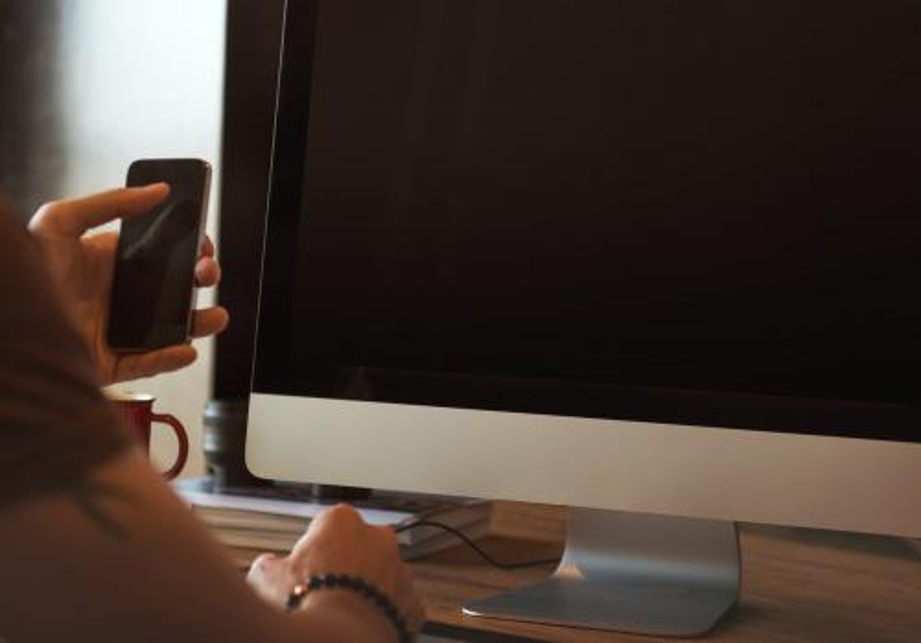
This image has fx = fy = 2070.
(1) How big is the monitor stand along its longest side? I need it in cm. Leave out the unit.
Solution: 19
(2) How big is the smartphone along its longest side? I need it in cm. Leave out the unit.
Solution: 15
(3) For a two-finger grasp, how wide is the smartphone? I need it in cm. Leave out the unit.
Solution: 6
